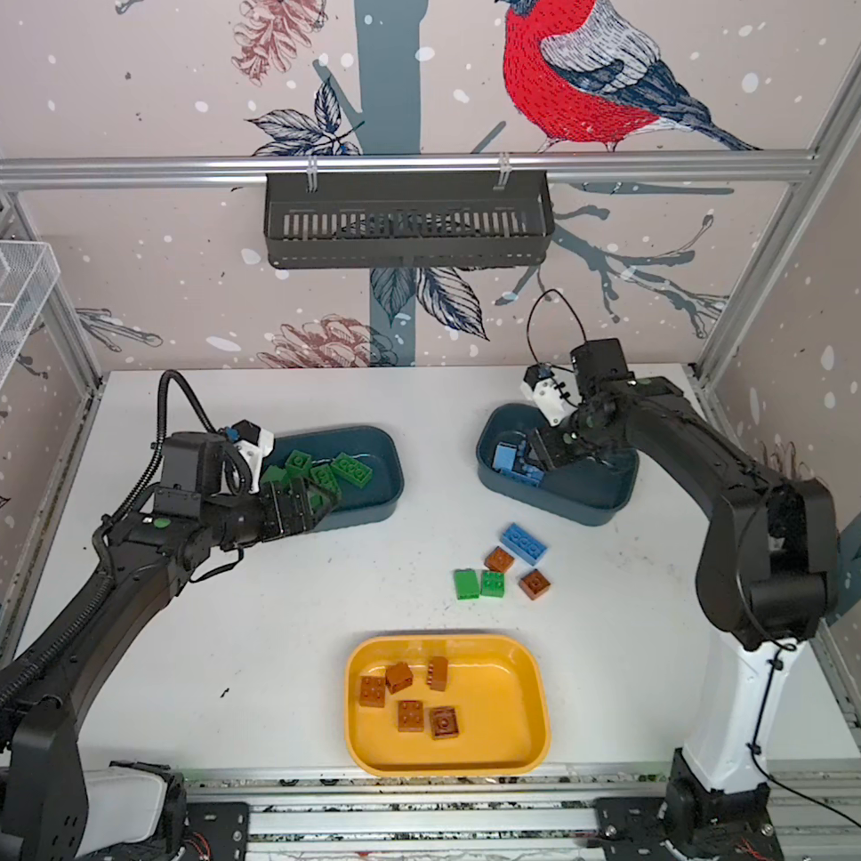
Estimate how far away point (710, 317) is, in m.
1.21
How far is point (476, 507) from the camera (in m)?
1.06
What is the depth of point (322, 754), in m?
0.81
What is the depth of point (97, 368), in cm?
128.0
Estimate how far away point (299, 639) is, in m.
0.91
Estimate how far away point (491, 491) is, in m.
1.06
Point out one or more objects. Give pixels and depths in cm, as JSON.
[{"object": "long green lego brick", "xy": [348, 465], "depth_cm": 108.6}, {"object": "brown lego brick", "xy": [533, 583], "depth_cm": 94.6}, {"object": "black hanging wire basket", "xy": [312, 218], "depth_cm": 97.7}]
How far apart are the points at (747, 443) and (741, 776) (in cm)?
71.0
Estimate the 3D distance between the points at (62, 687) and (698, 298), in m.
1.18
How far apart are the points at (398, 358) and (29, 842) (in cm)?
99.5
